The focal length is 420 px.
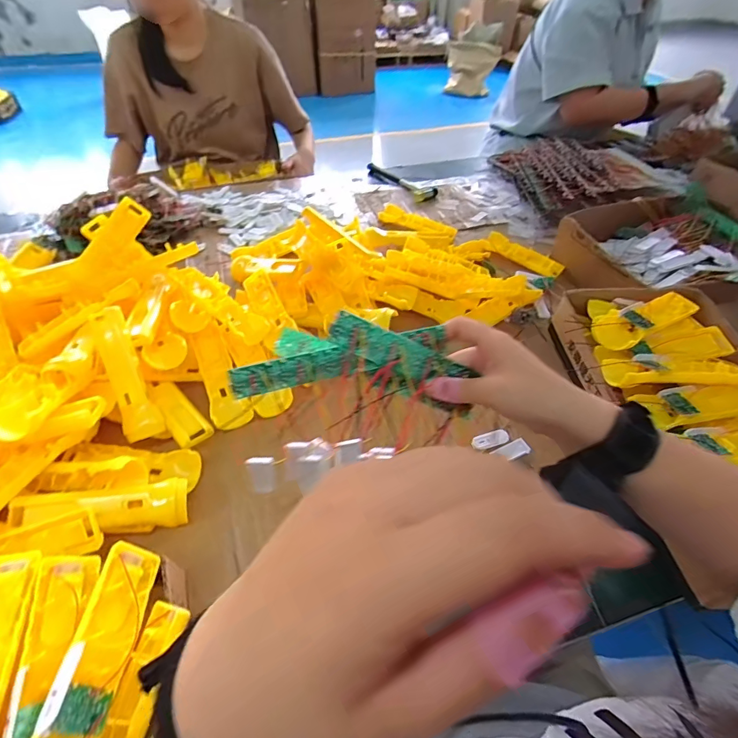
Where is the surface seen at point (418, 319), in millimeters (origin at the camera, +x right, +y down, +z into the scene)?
(82, -82, 698)

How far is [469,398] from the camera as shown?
33.8cm

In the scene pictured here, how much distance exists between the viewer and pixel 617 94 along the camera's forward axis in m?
1.056

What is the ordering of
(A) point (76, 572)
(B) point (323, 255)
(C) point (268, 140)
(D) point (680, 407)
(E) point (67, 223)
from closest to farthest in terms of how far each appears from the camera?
(A) point (76, 572) < (D) point (680, 407) < (B) point (323, 255) < (E) point (67, 223) < (C) point (268, 140)

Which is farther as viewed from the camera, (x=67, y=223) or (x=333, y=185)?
(x=333, y=185)

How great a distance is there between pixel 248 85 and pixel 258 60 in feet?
0.206

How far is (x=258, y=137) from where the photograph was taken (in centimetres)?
121.0

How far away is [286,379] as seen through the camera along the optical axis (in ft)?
1.075

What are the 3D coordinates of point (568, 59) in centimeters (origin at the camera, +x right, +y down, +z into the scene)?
(48.8, -75.8, 104.3)

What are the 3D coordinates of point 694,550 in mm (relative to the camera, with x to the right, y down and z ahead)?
(251, 140, 323)

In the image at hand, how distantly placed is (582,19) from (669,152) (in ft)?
1.236

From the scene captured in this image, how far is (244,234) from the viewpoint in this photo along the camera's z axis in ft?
2.725

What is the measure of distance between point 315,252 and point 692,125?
1.098 m

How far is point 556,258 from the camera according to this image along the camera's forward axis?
2.674ft

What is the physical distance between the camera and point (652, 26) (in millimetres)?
1079

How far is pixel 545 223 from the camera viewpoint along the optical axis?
892 mm

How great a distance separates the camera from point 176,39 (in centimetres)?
102.2

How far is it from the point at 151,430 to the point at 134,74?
1.035 metres

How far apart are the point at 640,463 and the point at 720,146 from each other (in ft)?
4.132

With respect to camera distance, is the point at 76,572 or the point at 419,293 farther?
the point at 419,293

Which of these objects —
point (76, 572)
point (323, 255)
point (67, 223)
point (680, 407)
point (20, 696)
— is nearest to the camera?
point (20, 696)

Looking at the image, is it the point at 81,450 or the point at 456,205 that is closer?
the point at 81,450

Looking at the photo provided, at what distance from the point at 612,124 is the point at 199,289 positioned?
46.48 inches
